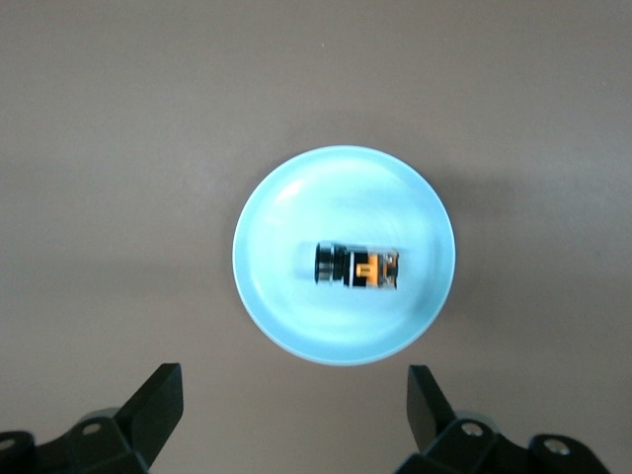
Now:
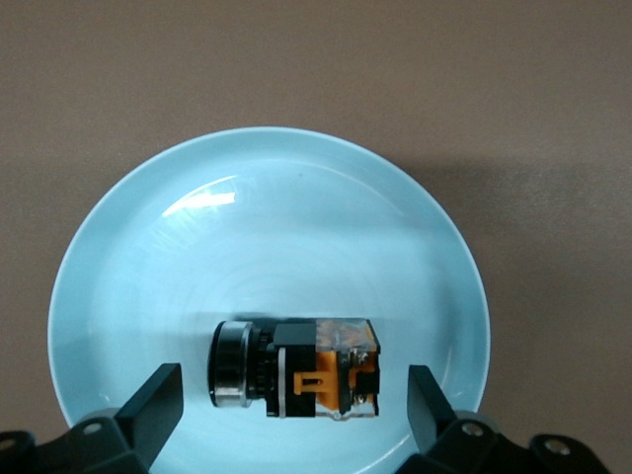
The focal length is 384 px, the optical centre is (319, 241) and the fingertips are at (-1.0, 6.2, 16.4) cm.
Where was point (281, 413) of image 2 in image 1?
[350, 285]
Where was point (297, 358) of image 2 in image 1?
[359, 257]
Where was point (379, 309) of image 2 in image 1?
[399, 242]
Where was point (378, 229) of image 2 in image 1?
[400, 201]
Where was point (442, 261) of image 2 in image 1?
[434, 221]
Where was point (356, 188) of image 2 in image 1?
[390, 178]
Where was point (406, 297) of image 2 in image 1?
[413, 238]
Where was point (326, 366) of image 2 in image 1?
[372, 262]
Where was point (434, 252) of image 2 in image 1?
[430, 216]
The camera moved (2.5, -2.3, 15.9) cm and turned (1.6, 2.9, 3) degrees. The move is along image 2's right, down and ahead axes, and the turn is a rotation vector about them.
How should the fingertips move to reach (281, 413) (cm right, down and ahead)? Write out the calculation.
Same point in image 1: (350, 285)
Lens distortion: small
With the camera's turn undone = (350, 285) rotated by (-1.6, -2.9, -3) degrees = (333, 295)
Shift in y = 295 − 413 = -118 px
Pixels from centre = 295 − 241 = 54 px
Depth = (focal length × move down − pixels from centre × move ahead) ÷ shift = (384 × (-2.3) − 54 × 15.9) ÷ (-118) = (-883.2 − 858.6) ÷ (-118) = -1741.8 ÷ (-118) = 14.8 cm
Right of the camera = (x − centre x) × depth ÷ focal length = (281 − 319) × 14.8 ÷ 384 = -1.5 cm
Down from the camera = (y − centre y) × depth ÷ focal length = (413 − 241) × 14.8 ÷ 384 = 6.6 cm
From the fingertips = (right, down, depth) − fingertips = (-1.5, 6.6, 14.8) − (-1.0, 6.2, 16.4) = (-0.5, 0.4, -1.6) cm
Between the fingers? yes
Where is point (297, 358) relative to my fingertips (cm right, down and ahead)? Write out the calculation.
Same point in image 1: (359, 257)
Lens distortion: small
With the camera's turn undone = (359, 257) rotated by (-1.6, -2.9, -3) degrees = (341, 266)
Shift in y = 266 − 358 = -92 px
Pixels from centre = 266 − 241 = 25 px
Depth = (focal length × move down − pixels from centre × move ahead) ÷ shift = (384 × (-2.3) − 25 × 15.9) ÷ (-92) = (-883.2 − 397.5) ÷ (-92) = -1280.7 ÷ (-92) = 13.9 cm
Right of the camera = (x − centre x) × depth ÷ focal length = (297 − 319) × 13.9 ÷ 384 = -0.8 cm
Down from the camera = (y − centre y) × depth ÷ focal length = (358 − 241) × 13.9 ÷ 384 = 4.2 cm
From the fingertips = (right, down, depth) − fingertips = (-0.8, 4.2, 13.9) − (-1.0, 6.2, 16.4) = (0.2, -2.0, -2.5) cm
Between the fingers? no
